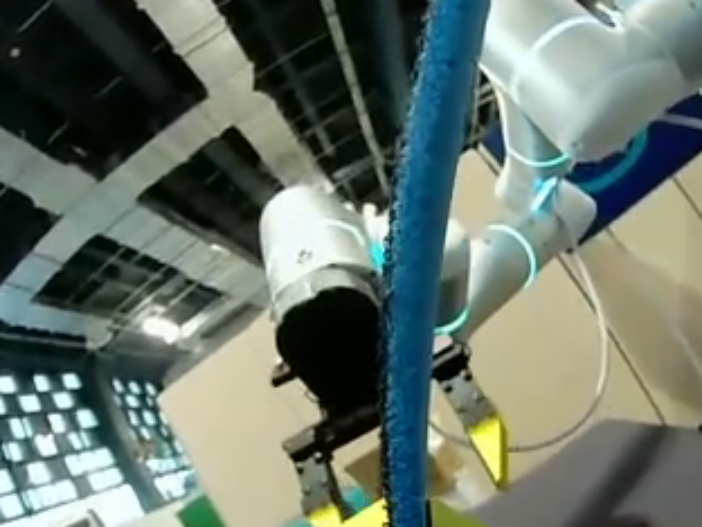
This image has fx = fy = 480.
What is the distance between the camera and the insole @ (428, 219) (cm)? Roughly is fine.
Approximately 6 cm.

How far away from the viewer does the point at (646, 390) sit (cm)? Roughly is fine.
189 cm, roughly.

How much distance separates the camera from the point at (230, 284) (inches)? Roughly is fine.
The camera is 364 in from the point at (230, 284).

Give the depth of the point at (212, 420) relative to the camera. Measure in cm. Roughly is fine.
Somewhere near 250 cm.

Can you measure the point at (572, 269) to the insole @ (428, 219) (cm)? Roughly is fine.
Approximately 222 cm.

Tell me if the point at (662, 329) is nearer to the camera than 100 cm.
No.

